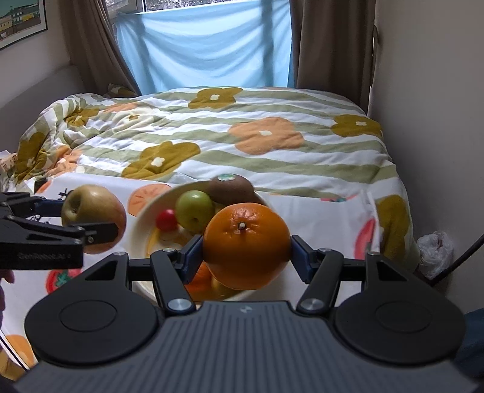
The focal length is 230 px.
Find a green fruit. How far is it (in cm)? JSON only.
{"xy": [194, 206], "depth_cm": 28.1}
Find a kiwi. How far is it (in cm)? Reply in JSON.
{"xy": [227, 189], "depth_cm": 28.7}
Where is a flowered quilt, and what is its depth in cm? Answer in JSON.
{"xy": [295, 142], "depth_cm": 79.3}
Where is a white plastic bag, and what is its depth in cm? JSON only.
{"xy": [431, 248], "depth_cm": 50.1}
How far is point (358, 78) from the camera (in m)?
1.137
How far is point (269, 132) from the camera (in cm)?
84.3
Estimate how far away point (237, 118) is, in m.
0.944
